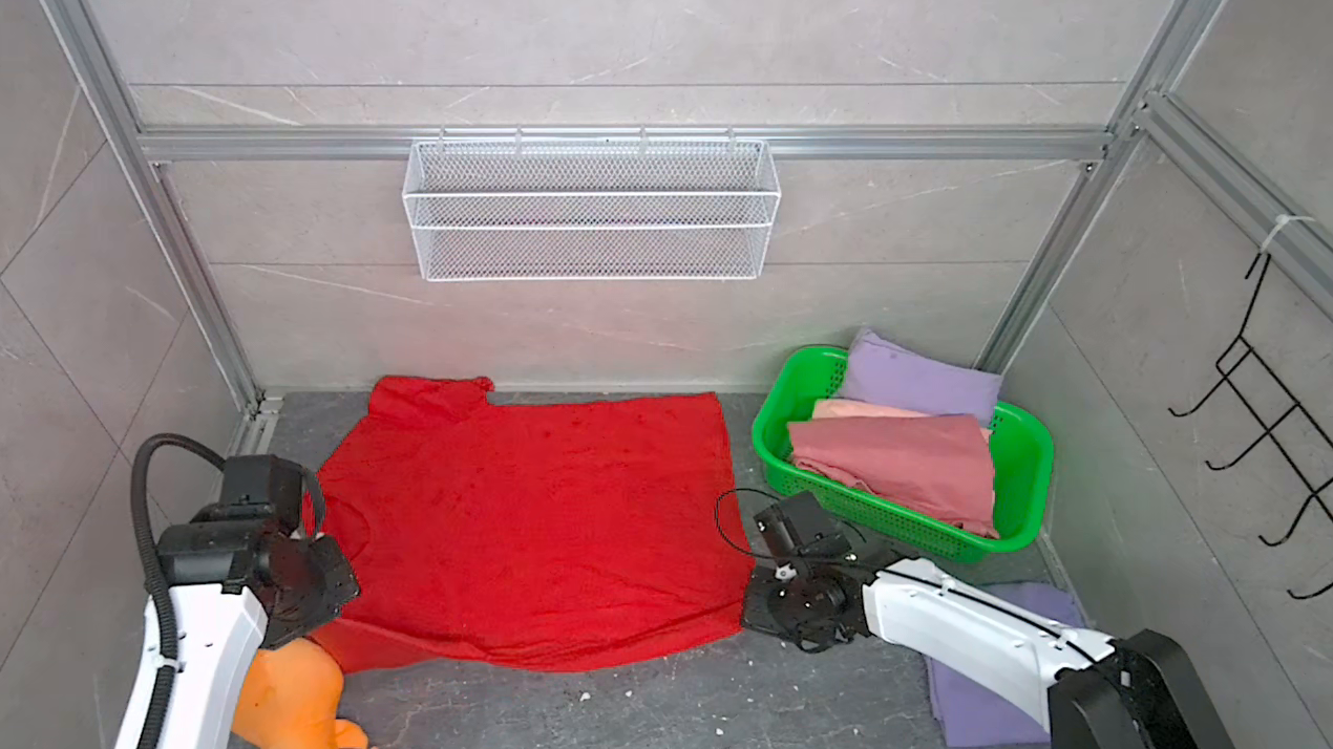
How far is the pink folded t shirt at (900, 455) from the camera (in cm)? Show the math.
Opposite edges: (891, 506), (908, 404)
Actual size ≈ 14.9 cm
Size in the image = √((908 − 891)² + (506 − 404)²) = 103 px
Focal length ≈ 770 px
Depth = focal length × actual size / size in the image = 770 × 14.9 / 103 = 111.4 cm
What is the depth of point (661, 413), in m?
1.188
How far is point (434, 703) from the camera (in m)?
0.909
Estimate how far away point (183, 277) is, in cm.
105.6
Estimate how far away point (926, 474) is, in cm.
100.8
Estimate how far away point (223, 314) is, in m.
1.133
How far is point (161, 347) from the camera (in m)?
1.046
